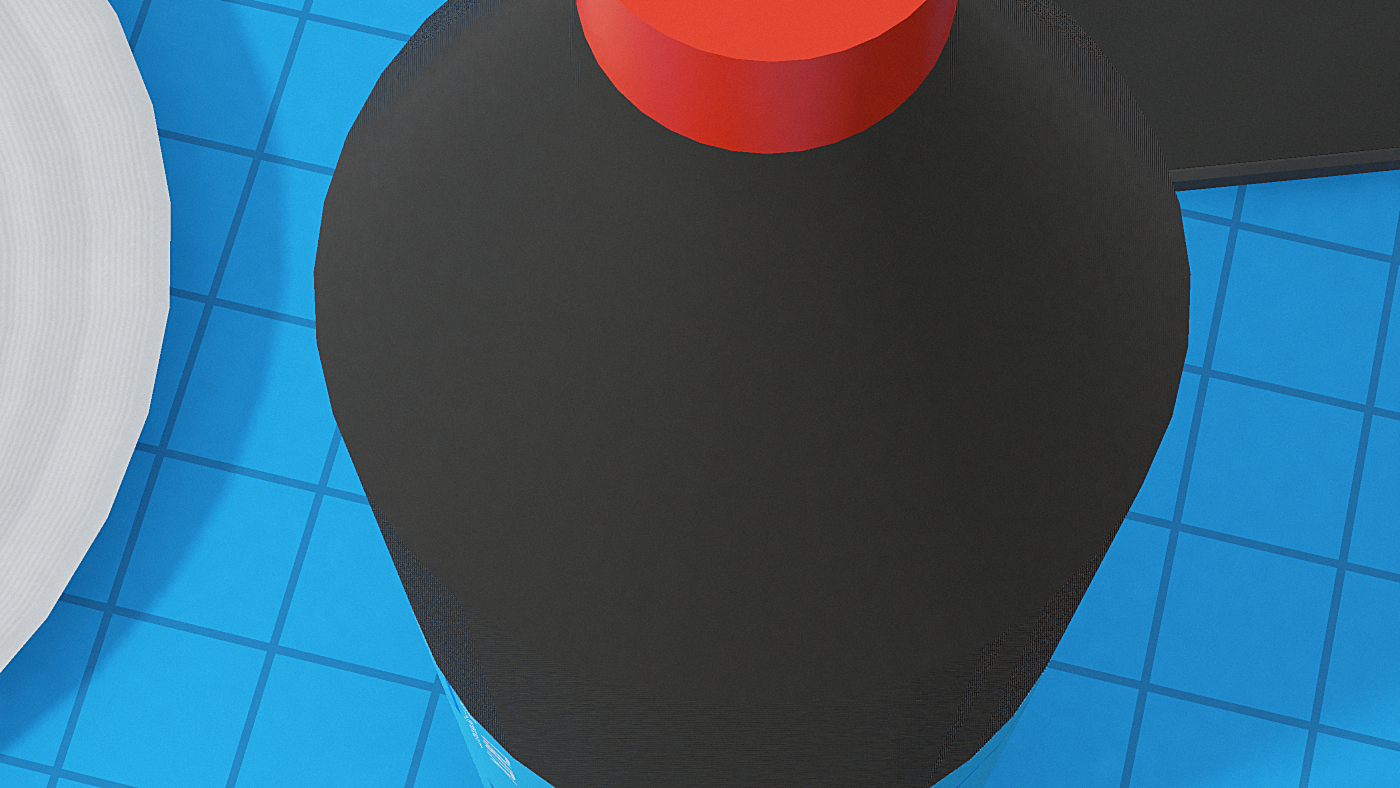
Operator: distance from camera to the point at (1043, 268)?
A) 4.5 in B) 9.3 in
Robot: B
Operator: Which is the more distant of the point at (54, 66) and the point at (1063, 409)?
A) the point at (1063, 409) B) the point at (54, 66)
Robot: B
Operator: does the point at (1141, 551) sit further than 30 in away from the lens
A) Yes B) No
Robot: B
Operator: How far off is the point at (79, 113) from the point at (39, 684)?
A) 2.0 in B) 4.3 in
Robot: B
